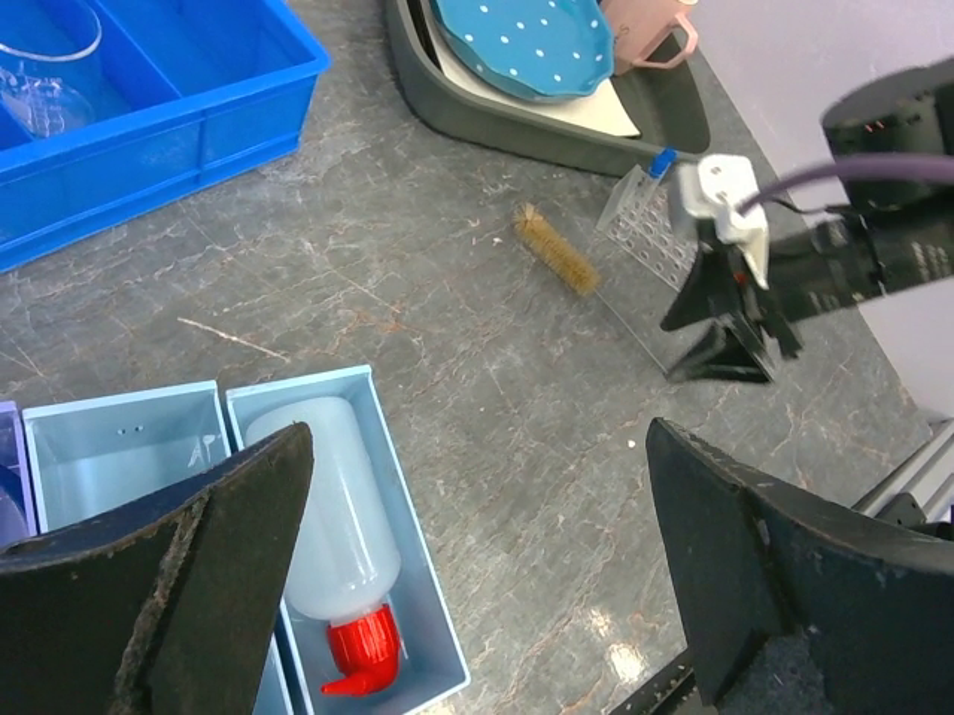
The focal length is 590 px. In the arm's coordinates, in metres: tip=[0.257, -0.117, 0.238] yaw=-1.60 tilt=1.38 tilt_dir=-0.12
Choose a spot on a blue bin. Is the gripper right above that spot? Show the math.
Blue bin: at (230, 118)
Going straight down, the gripper lands at: (333, 543)
Offset right in the image: about -0.093 m
Offset up in the image: about 0.241 m
Image right, in the arm's axes = (cos(yaw), sin(yaw)) = (cos(-1.60), sin(-1.60)) = (-0.029, -1.000)
Image up, in the arm's axes = (-sin(yaw), cos(yaw)) = (1.000, -0.029)
Move = offset right * image right + offset up * image up = -0.093 * (-0.029, -1.000) + 0.241 * (1.000, -0.029) = (0.244, 0.086) m
Target = tip + move = (0.257, -0.117) + (0.244, 0.086) = (0.501, -0.031) m
Distance to move = sqrt(0.244^2 + 0.086^2) = 0.259 m
Lined up (within 0.02 m)? 0.259 >= 0.02, so no
